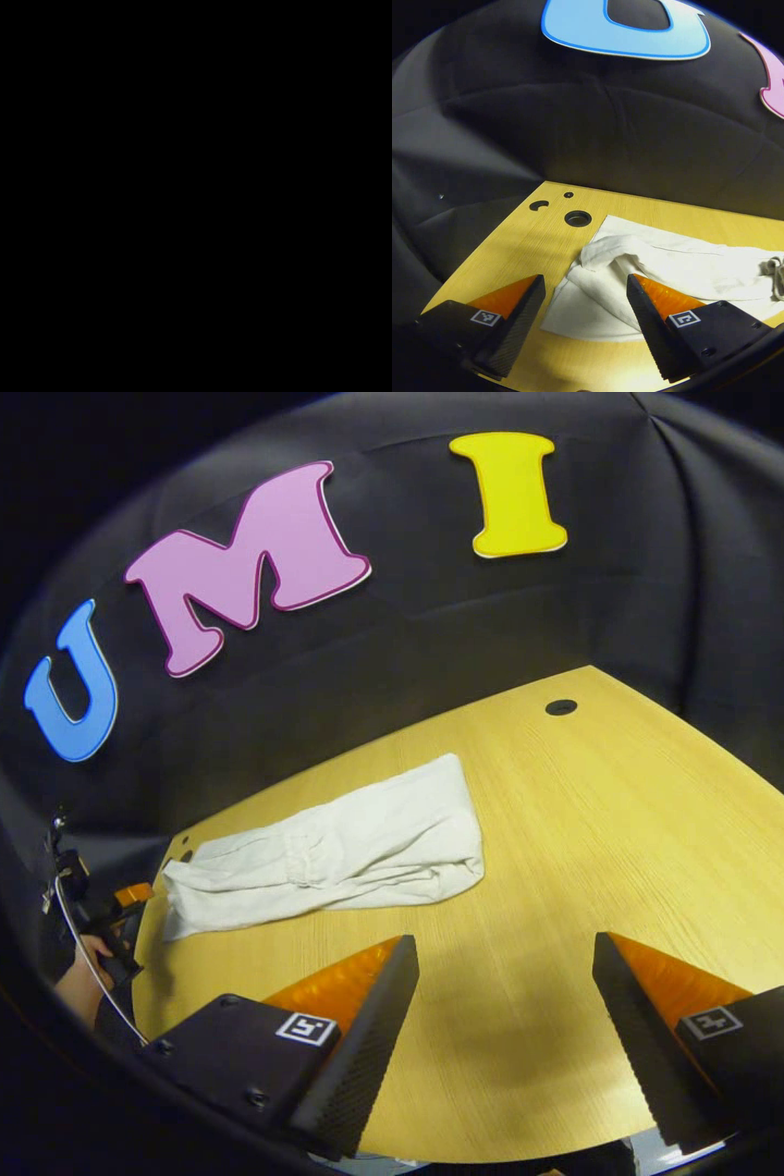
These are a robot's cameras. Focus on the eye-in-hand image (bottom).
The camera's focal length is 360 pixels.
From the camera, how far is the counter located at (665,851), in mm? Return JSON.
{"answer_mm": 256}
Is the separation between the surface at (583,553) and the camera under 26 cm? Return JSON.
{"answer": false}
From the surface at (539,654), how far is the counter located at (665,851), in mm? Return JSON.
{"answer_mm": 487}
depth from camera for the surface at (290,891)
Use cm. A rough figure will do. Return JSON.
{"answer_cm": 44}
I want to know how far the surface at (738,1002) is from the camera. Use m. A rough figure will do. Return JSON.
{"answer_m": 0.04}
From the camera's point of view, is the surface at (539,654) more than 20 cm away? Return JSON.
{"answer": true}
